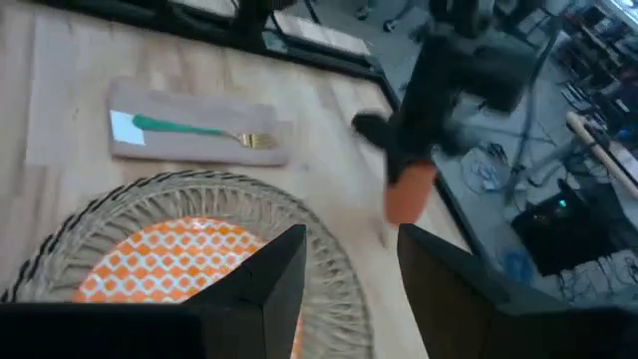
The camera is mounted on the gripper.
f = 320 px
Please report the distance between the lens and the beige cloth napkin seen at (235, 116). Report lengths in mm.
510
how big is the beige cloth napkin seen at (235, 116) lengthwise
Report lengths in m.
0.265
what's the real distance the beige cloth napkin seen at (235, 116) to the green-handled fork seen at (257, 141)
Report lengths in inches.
2.1
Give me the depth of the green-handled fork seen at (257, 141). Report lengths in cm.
50.7
